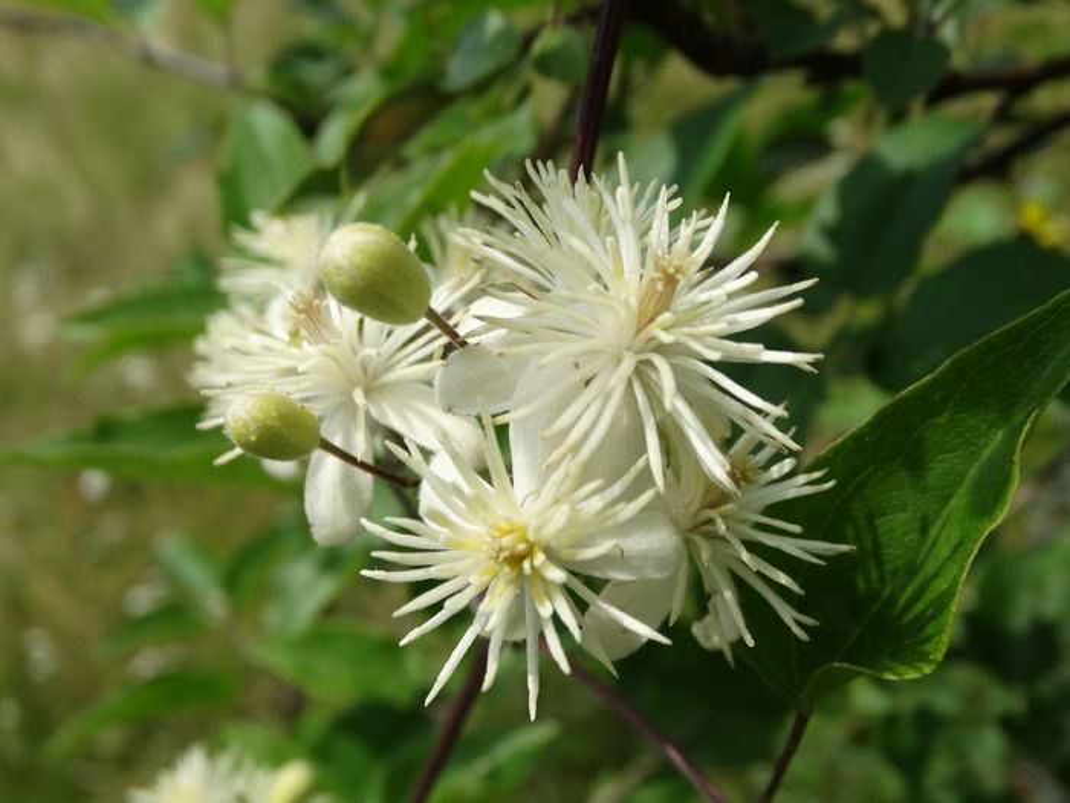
Input: Need depth of the flower cluster at (566, 407) from the camera. Give it in centimetres. Number only.
Output: 9.2
Input: width of the white flower at (624, 318)? Give it in centimetres. Number only.
Output: 2.4
Input: ok so the green leaf at (884, 208) and the white petal at (636, 549), which one is further away from the camera in this shot
Output: green leaf
